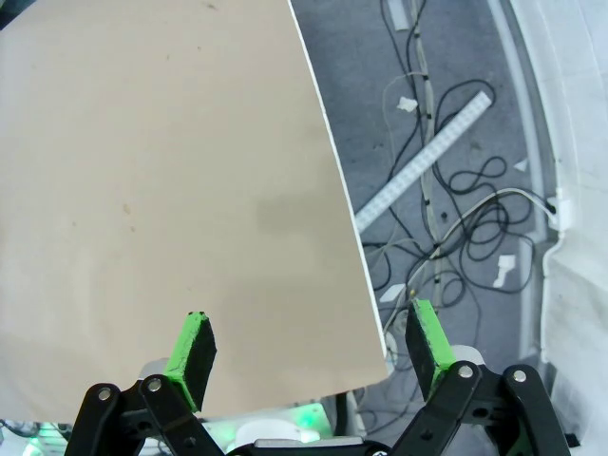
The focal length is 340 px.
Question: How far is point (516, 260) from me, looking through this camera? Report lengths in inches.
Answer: 54.0 inches

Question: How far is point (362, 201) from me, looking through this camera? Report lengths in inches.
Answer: 50.9 inches

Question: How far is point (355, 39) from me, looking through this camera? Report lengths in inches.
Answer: 44.4 inches

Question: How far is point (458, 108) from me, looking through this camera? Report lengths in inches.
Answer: 47.2 inches

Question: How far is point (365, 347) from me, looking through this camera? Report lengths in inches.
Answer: 15.4 inches

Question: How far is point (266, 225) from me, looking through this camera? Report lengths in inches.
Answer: 13.6 inches

